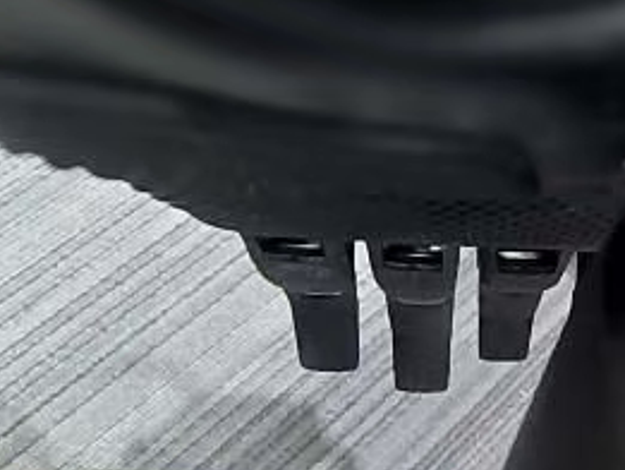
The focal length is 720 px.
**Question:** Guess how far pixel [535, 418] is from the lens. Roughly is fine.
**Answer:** 0.07 metres

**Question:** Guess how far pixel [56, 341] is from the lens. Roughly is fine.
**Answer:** 0.61 metres

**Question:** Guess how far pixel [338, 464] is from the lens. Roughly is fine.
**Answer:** 0.62 metres

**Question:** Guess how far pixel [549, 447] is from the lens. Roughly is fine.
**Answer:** 0.06 metres

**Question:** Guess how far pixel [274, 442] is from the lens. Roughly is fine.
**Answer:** 0.61 metres

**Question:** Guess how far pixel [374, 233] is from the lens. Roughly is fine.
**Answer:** 0.09 metres

